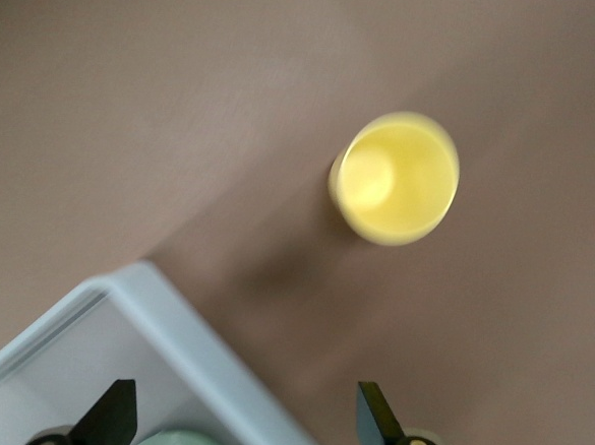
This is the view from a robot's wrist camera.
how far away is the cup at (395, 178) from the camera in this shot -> ~321 millimeters
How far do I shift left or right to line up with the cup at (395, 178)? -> 110 millimeters right
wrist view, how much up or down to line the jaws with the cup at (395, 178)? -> 99 millimeters up
